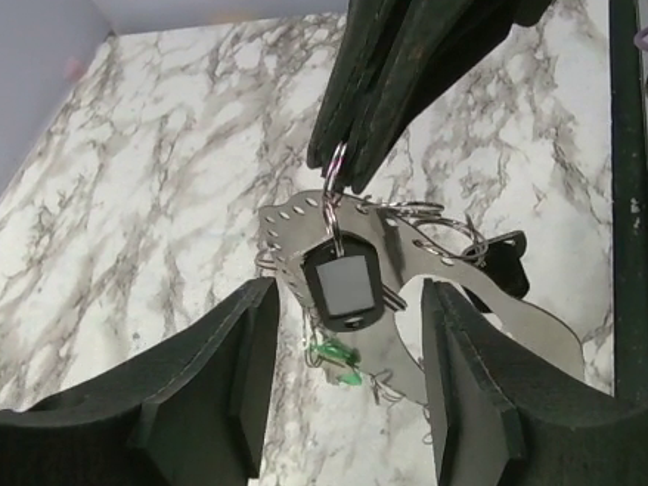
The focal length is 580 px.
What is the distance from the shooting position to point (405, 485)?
1.339 feet

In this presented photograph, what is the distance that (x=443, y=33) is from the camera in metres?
0.132

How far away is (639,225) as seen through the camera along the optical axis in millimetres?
451

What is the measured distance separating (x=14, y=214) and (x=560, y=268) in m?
0.627

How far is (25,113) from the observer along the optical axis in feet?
2.599

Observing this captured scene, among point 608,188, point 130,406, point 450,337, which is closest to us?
point 130,406

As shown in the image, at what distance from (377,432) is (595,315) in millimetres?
187

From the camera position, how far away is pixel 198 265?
1.911ft

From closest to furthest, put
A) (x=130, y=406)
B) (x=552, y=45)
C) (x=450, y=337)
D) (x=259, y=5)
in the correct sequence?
(x=130, y=406) → (x=450, y=337) → (x=552, y=45) → (x=259, y=5)

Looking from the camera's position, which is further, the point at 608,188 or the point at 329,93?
the point at 608,188

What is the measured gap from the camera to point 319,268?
16.5 cm

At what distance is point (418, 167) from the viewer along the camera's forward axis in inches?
21.91

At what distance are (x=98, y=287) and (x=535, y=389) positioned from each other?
594mm

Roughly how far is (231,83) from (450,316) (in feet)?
2.182

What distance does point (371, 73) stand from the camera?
140 millimetres

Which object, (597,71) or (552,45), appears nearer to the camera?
(597,71)

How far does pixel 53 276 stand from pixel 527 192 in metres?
0.496

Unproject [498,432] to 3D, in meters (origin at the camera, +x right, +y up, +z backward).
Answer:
(0.020, -0.022, -0.065)

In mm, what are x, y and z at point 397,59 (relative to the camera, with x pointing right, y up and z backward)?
(18, 44, -136)

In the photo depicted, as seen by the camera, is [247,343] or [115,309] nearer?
[247,343]

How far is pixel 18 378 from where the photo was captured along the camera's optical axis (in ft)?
1.910

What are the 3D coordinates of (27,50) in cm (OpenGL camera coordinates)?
(-39.1, 25.4, -78.6)

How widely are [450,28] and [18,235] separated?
0.687 m
